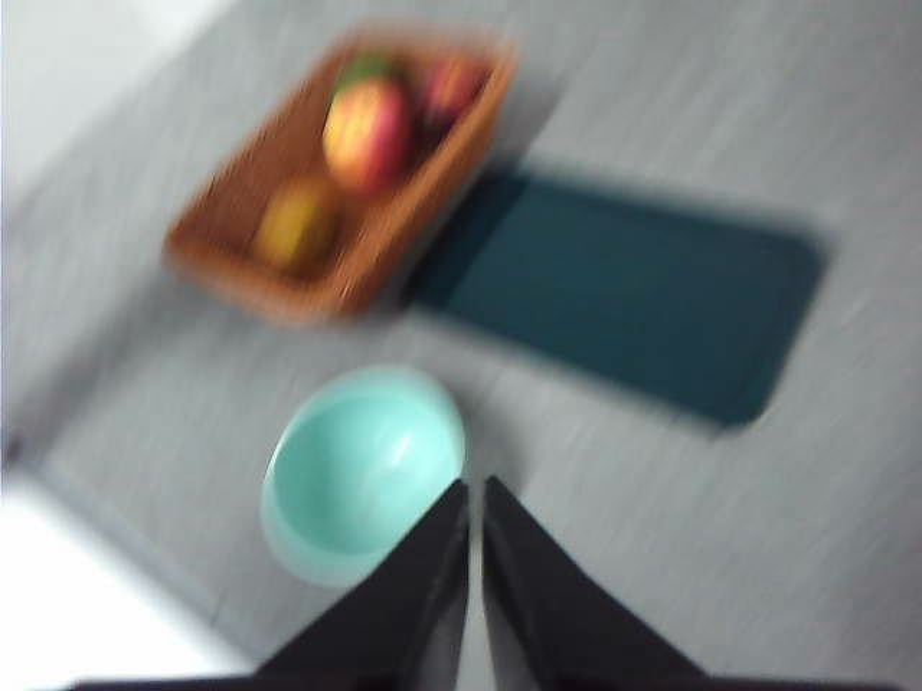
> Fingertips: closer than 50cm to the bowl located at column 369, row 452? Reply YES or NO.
YES
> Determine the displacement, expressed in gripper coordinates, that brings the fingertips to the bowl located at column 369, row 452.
left 6.9cm / down 15.2cm / forward 27.2cm
